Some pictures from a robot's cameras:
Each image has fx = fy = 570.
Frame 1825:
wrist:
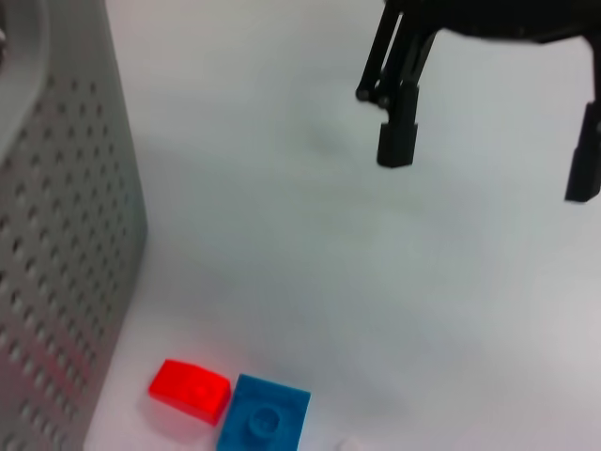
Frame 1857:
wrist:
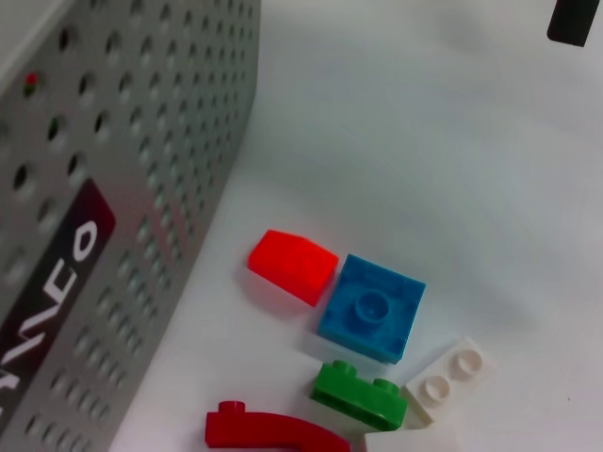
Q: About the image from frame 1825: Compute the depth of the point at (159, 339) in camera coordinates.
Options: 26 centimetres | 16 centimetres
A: 26 centimetres
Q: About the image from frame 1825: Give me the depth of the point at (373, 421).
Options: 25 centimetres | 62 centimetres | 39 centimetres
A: 25 centimetres
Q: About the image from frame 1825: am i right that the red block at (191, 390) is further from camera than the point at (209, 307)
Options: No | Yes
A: No
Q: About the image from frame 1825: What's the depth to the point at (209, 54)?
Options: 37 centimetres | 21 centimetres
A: 37 centimetres
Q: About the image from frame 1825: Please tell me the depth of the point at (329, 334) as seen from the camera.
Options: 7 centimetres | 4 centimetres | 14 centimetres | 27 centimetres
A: 27 centimetres
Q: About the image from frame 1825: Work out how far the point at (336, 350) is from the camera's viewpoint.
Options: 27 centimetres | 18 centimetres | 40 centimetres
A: 27 centimetres
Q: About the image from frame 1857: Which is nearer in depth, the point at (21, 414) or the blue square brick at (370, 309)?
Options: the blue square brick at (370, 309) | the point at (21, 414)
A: the point at (21, 414)
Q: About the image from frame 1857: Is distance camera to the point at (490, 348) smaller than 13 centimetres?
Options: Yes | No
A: No
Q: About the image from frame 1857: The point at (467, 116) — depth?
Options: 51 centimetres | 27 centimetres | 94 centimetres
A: 27 centimetres
